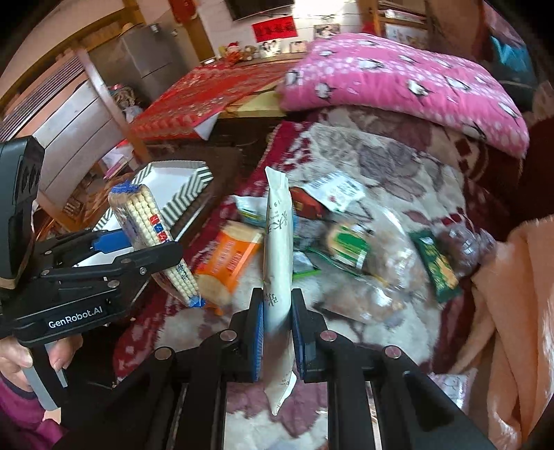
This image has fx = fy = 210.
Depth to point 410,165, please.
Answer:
The camera is 28.7 centimeters from point 410,165.
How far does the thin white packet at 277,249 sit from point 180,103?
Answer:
118.1 centimeters
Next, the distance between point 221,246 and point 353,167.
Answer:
Approximately 23.9 centimeters.
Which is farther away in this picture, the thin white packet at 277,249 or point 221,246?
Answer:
Probably point 221,246.
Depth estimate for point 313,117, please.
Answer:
It's about 41.8 centimeters away.
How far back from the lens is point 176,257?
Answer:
Around 14.7 centimeters.
